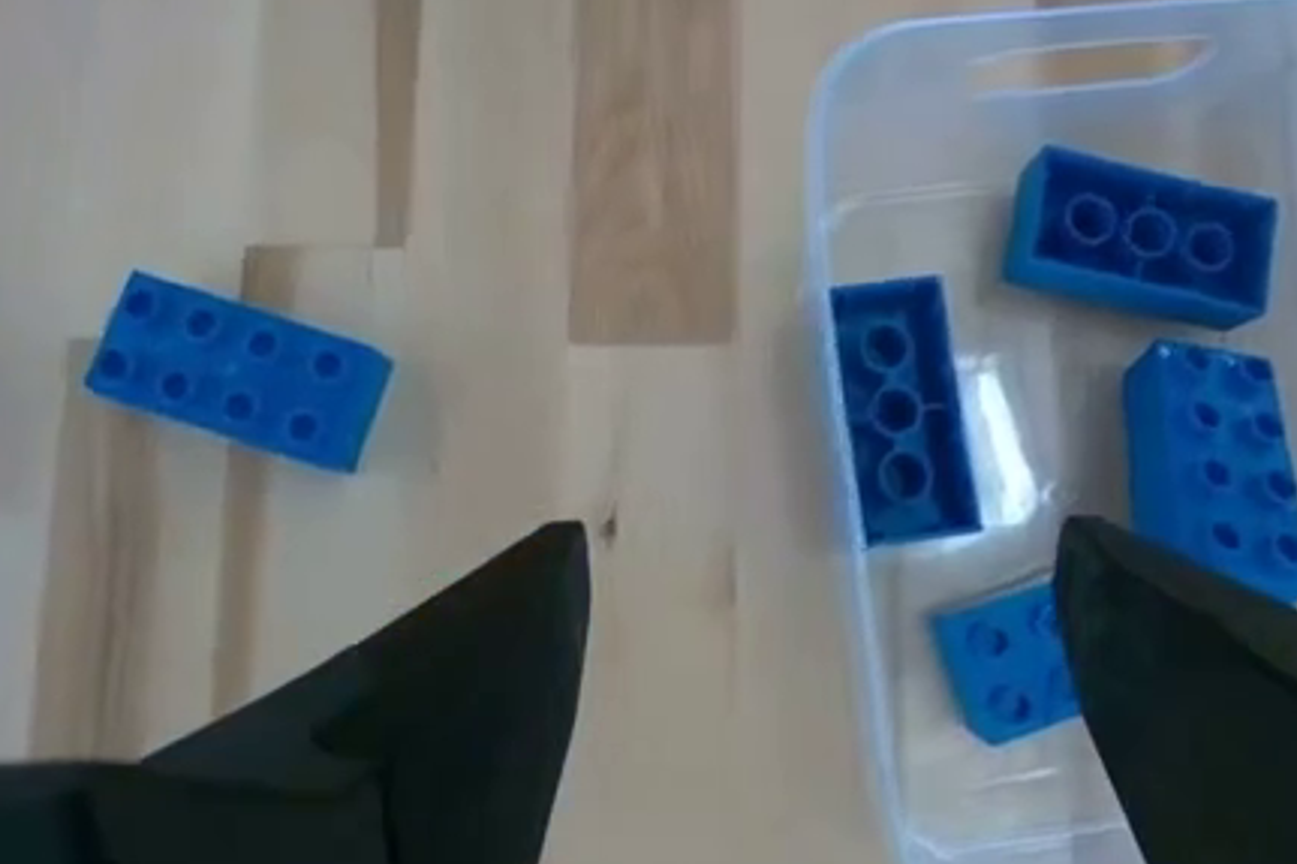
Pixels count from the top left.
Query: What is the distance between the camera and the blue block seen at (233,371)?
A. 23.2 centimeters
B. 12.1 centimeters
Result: A
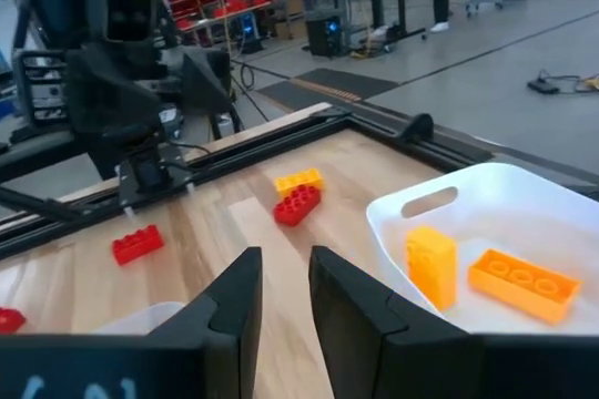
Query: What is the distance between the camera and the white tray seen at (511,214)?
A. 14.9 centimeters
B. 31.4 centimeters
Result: B
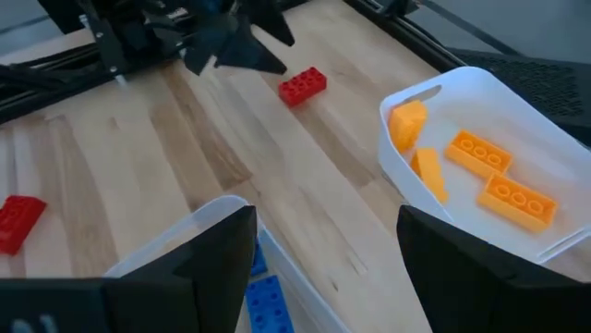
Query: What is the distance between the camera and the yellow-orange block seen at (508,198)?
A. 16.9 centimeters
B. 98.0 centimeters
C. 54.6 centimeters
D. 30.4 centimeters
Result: D
